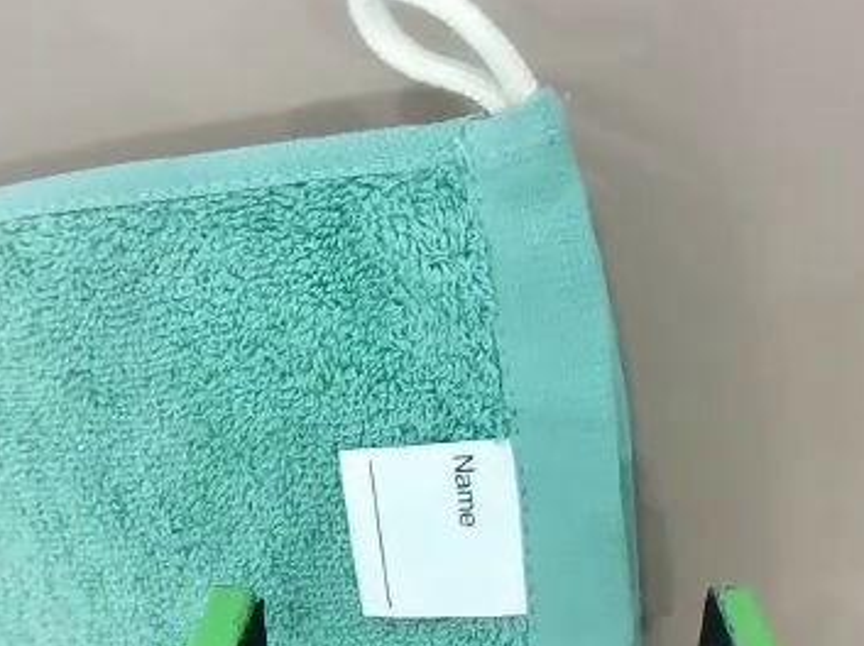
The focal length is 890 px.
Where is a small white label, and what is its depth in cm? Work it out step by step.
Location: (432, 507)
Opposite edges: (353, 539), (519, 525)
Apparent span = sqrt((519 - 353)^2 + (539 - 525)^2) = 167 px
Actual span ≈ 3.0 cm
Distance from the camera = focal length * actual span / apparent span = 890 * 3.0 / 167 = 16.0 cm
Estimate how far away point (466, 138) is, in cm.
14.0
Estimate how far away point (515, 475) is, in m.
0.148
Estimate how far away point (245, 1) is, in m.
0.149
